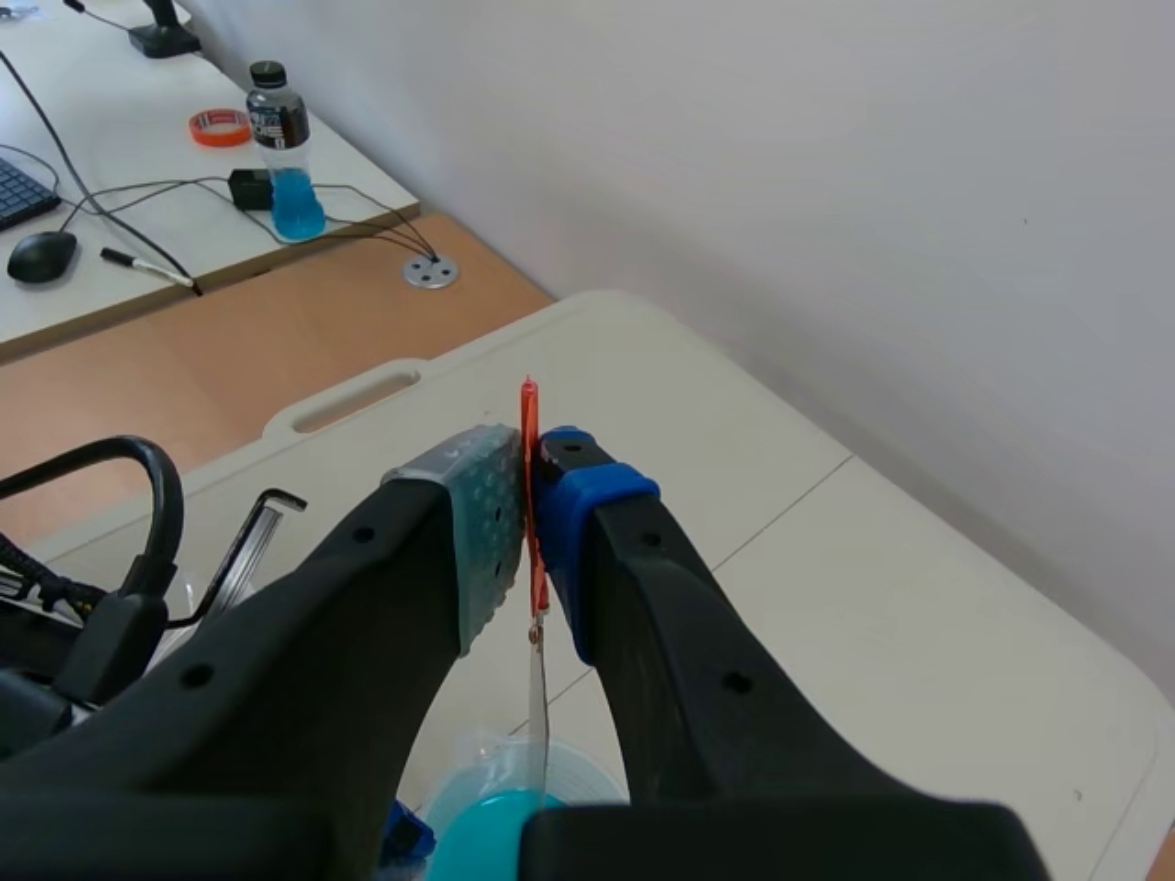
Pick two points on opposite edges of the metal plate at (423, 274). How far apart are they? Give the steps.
Actual size ≈ 7.5 cm
Opposite edges: (402, 271), (458, 271)
Apparent size = 458 - 402 = 56 px
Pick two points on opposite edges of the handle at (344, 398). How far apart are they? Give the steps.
Actual size ≈ 13.4 cm
Opposite edges: (265, 436), (425, 361)
Apparent size = sqrt((425 - 265)^2 + (436 - 361)^2) = 177 px
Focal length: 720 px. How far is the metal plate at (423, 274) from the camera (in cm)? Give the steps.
Distance from the camera = focal length * actual size / apparent size = 720 * 7.5 / 56 = 96.4 cm
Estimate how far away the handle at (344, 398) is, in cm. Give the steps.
Distance from the camera = focal length * actual size / apparent size = 720 * 13.4 / 177 = 54.5 cm
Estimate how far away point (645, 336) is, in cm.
62.1
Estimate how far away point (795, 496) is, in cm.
52.7
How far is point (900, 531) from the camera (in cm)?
51.6
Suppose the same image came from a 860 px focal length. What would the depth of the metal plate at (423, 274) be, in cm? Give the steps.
Distance from the camera = focal length * actual size / apparent size = 860 * 7.5 / 56 = 115.2 cm
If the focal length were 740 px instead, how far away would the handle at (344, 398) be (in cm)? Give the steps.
Distance from the camera = focal length * actual size / apparent size = 740 * 13.4 / 177 = 56.0 cm
